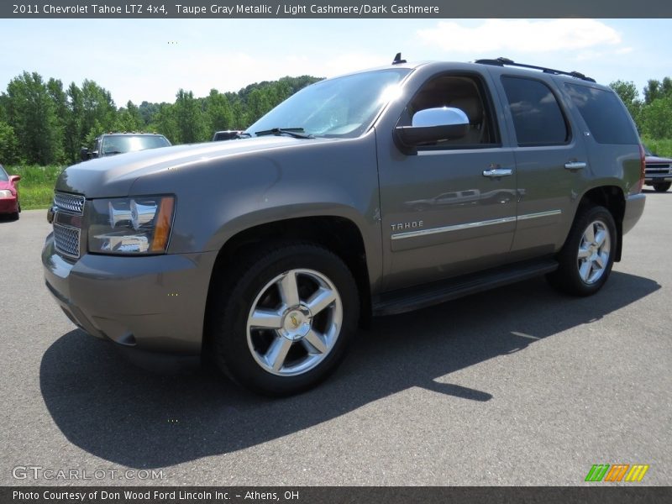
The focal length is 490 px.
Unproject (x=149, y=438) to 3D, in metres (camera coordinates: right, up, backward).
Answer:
(-0.86, -0.86, -2.24)

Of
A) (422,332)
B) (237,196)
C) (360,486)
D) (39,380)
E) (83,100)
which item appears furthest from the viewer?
(83,100)

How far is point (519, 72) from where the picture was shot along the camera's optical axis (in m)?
3.86

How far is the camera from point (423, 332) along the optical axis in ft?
11.9

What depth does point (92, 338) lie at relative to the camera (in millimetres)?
3414

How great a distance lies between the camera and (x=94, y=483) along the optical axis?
6.34 ft

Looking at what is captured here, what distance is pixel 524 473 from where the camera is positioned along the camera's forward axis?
1994mm

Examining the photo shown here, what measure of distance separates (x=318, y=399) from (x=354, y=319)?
1.60ft

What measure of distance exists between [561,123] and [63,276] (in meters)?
3.83

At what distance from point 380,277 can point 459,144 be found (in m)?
1.14

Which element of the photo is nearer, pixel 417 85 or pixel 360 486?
pixel 360 486

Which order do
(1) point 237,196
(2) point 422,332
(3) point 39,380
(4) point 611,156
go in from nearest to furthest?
(1) point 237,196 → (3) point 39,380 → (2) point 422,332 → (4) point 611,156

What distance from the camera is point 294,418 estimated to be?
242 cm

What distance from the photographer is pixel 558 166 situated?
12.5 ft

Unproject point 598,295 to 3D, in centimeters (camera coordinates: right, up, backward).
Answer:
(245, -40, -454)

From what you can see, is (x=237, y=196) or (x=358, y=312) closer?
(x=237, y=196)

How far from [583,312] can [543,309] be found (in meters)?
0.31

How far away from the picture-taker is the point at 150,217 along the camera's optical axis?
2.20 meters

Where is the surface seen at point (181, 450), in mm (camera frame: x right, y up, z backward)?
(-687, -881, -2154)

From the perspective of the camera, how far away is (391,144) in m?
2.86

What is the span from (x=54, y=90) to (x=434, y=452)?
8073 centimetres

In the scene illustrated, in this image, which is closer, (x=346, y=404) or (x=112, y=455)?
(x=112, y=455)

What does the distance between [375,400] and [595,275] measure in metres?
2.97
